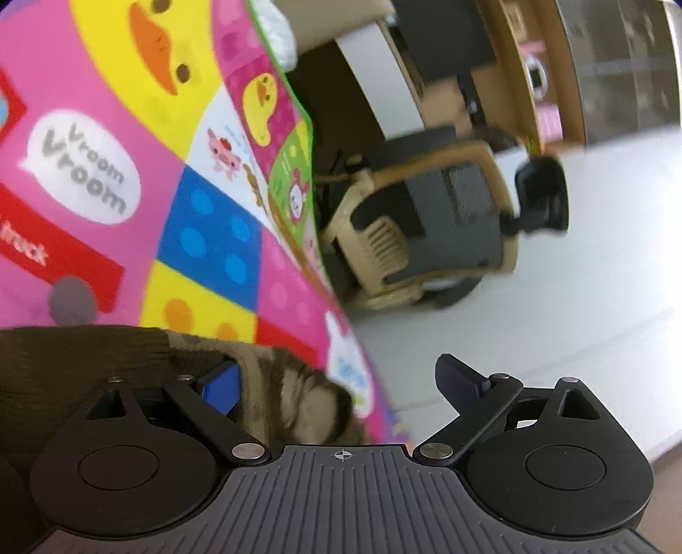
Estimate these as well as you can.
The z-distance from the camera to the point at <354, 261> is 92.9 centimeters.
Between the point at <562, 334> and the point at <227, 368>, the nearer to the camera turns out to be the point at <227, 368>.
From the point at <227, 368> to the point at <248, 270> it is 13.6 centimeters.
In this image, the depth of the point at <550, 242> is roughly 105.3 centimeters.
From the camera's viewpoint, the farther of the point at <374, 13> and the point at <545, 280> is the point at <545, 280>.
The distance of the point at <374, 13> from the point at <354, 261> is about 79.2 centimeters.
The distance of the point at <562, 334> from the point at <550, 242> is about 41.7 centimeters.
